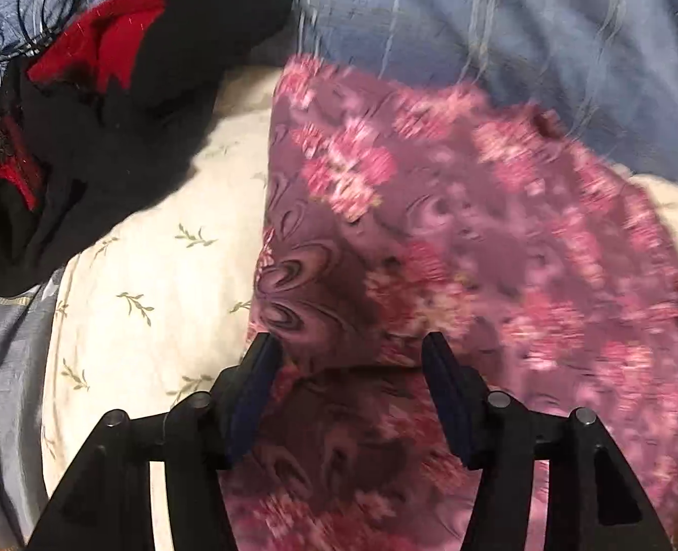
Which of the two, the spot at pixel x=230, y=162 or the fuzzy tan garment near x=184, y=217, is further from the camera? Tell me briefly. I can't see the fuzzy tan garment here.
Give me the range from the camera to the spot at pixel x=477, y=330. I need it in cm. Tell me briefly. The spot at pixel x=477, y=330 appears at a camera distance of 12.7 cm.
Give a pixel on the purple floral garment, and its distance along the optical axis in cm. x=466, y=240, 15.7 cm
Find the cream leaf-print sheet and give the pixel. x=151, y=281
